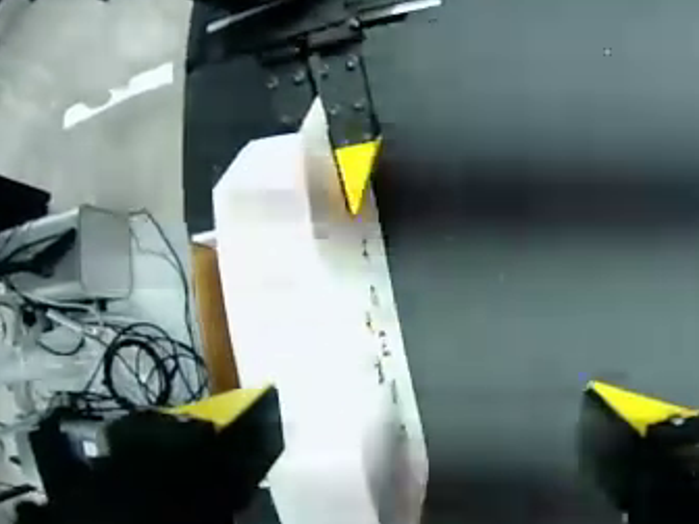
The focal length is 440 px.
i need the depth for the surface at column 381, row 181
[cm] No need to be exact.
35 cm
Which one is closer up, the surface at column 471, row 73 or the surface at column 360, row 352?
the surface at column 360, row 352
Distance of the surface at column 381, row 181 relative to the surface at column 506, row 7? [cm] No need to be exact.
21 cm
